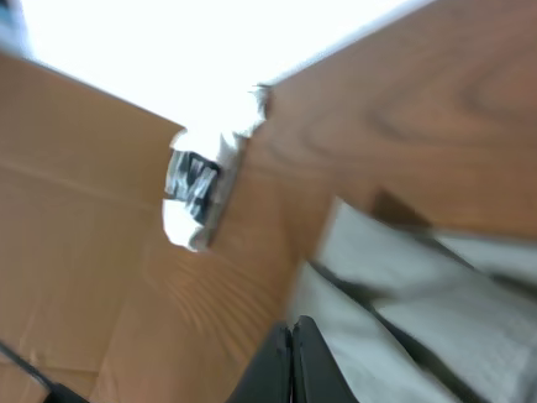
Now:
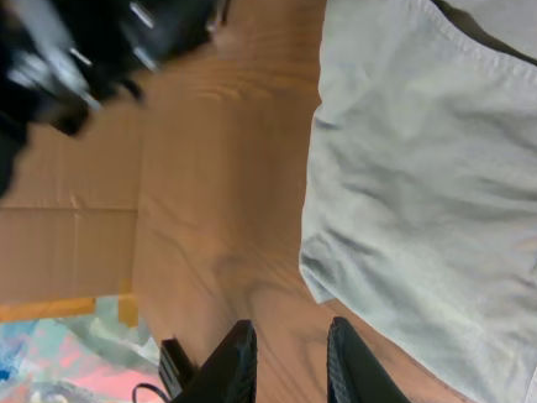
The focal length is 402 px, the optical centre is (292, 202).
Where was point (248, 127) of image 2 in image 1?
[202, 374]
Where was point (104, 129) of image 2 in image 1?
[87, 287]
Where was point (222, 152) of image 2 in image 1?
[177, 381]
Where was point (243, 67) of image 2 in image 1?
[212, 304]
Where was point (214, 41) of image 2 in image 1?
[197, 256]
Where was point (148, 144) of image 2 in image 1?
[126, 310]
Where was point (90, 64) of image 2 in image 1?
out of view
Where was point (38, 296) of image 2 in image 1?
out of view
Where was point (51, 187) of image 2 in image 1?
[15, 340]
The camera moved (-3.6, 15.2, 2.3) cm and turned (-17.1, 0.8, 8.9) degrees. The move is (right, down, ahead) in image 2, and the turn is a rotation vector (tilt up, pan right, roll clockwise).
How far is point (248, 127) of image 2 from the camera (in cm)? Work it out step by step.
In image 1: (202, 374)
Lens distortion: small
With the camera's turn undone = (202, 374) rotated by (17.1, -0.8, -8.9) degrees = (220, 256)
Disparity in y = 256 - 127 = 129 px
Pixels from centre = 256 - 202 = 54 px
Depth = (focal length * move down - pixels from centre * move ahead) / disparity = (402 * 15.2 - 54 * 2.3) / 129 = (6110.4 - 124.2) / 129 = 5986.2 / 129 = 46.4 cm
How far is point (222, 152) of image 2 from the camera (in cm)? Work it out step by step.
In image 1: (177, 381)
Lens distortion: small
With the camera's turn undone = (177, 381) rotated by (17.1, -0.8, -8.9) degrees = (199, 266)
Disparity in y = 266 - 152 = 114 px
Pixels from centre = 266 - 202 = 64 px
Depth = (focal length * move down - pixels from centre * move ahead) / disparity = (402 * 15.2 - 64 * 2.3) / 114 = (6110.4 - 147.2) / 114 = 5963.2 / 114 = 52.3 cm
